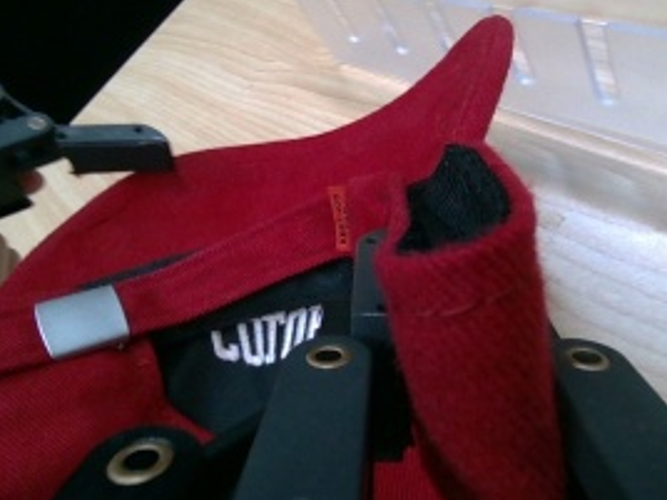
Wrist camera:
> Find a silver buckle. Give the pixel, then the depth in cm. Don't guess: give "None" if it isn't shown.
(x=80, y=322), 16 cm
> Along the viewing direction, how far away is the spot at pixel (x=309, y=6)? Roughly is fine.
31 cm
